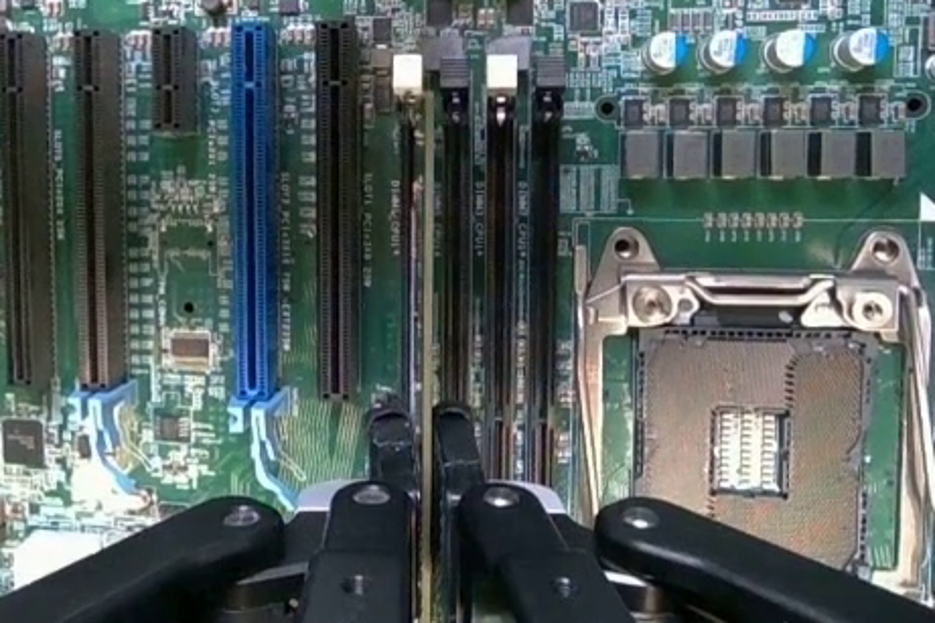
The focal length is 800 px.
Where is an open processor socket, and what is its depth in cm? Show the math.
Location: (751, 421)
Endpoints: (580, 416), (931, 419)
Apparent span = √((931 − 580)² + (419 − 416)²) = 351 px
Real span ≈ 7.5 cm
Distance from the camera = focal length × real span ÷ apparent span = 800 × 7.5 ÷ 351 = 17.1 cm
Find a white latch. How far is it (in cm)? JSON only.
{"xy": [410, 74], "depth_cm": 17.5}
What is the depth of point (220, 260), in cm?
20.3
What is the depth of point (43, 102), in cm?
20.4
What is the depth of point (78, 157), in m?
0.200
